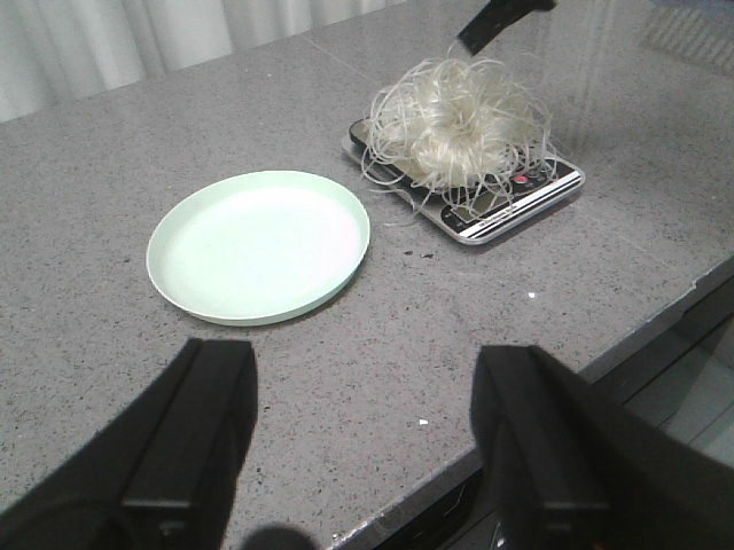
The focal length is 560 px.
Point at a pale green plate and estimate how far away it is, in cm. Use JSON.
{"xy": [254, 251], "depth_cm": 47.6}
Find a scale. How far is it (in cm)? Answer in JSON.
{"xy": [544, 188], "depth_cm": 49.4}
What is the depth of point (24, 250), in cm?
50.3
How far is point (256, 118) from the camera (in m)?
0.656
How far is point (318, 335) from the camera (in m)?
0.412
